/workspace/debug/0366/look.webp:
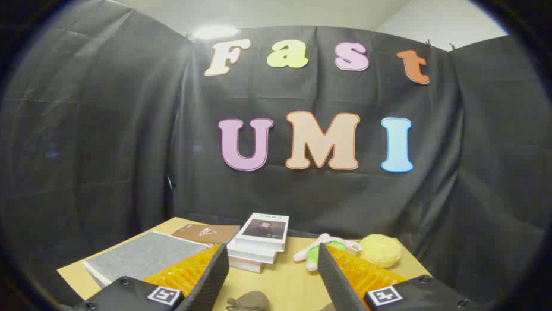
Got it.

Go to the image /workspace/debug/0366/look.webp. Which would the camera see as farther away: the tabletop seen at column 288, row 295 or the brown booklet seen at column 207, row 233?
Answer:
the brown booklet
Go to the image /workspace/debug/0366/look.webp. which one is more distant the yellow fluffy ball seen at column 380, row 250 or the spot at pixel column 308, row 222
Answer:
the spot at pixel column 308, row 222
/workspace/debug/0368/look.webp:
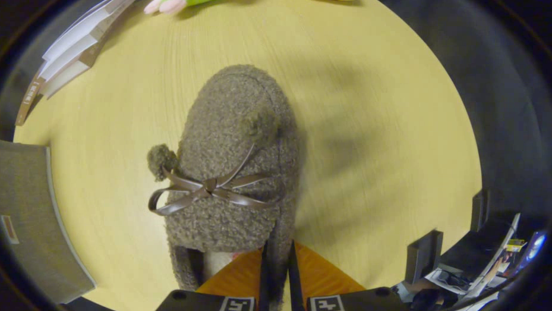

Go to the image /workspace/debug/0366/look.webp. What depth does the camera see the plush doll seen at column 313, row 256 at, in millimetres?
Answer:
about 528 mm
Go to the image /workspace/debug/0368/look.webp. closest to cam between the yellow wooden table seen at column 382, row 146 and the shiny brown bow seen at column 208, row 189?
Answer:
the shiny brown bow
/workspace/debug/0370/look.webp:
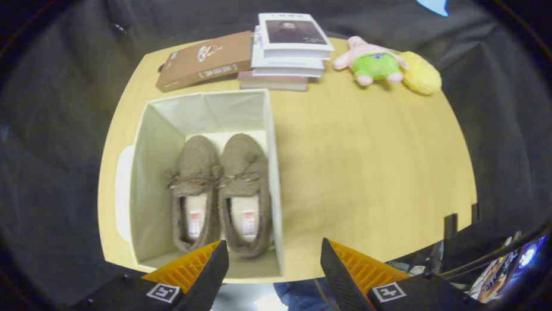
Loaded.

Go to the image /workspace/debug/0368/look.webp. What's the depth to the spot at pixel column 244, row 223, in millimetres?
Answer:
about 87 mm
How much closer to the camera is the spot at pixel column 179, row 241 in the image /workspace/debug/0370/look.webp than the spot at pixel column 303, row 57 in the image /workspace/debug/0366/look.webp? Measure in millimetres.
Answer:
733 mm
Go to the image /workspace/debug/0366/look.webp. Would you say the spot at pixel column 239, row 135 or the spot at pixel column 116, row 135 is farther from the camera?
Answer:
the spot at pixel column 239, row 135
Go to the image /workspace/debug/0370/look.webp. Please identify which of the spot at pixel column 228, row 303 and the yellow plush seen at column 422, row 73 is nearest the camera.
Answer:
the yellow plush seen at column 422, row 73
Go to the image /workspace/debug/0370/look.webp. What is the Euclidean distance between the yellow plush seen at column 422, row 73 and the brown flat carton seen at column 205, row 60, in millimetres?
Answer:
about 641 mm
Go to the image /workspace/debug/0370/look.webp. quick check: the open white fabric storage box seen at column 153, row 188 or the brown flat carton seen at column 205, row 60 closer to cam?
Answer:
the open white fabric storage box
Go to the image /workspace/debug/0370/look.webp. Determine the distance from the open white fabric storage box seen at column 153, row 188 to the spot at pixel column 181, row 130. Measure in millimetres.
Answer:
about 161 mm
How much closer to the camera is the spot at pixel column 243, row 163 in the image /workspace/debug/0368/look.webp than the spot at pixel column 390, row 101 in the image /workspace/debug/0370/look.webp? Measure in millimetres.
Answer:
390 mm
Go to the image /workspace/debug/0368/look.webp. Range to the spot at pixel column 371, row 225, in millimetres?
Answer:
about 169 mm
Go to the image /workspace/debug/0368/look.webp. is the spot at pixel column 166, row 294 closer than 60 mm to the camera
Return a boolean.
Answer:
false
